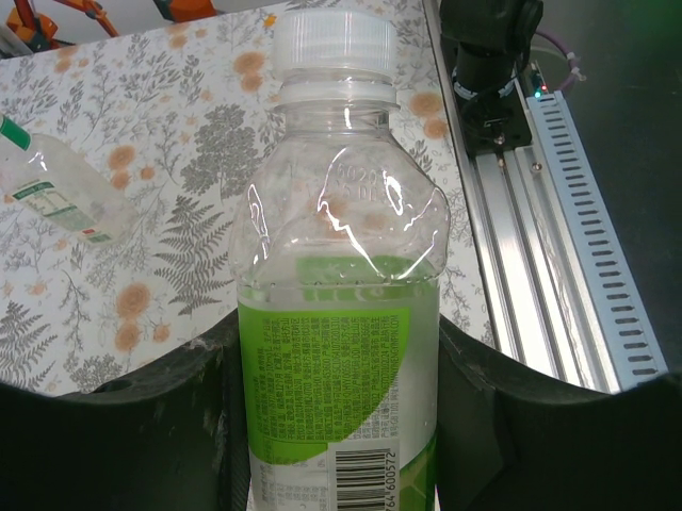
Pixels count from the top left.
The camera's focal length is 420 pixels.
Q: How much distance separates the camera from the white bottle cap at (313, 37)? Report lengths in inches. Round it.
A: 4 in
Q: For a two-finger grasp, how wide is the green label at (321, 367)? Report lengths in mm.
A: 35 mm
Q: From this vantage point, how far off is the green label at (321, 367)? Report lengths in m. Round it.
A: 0.09 m
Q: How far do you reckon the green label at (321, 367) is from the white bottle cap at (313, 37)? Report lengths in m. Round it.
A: 0.08 m
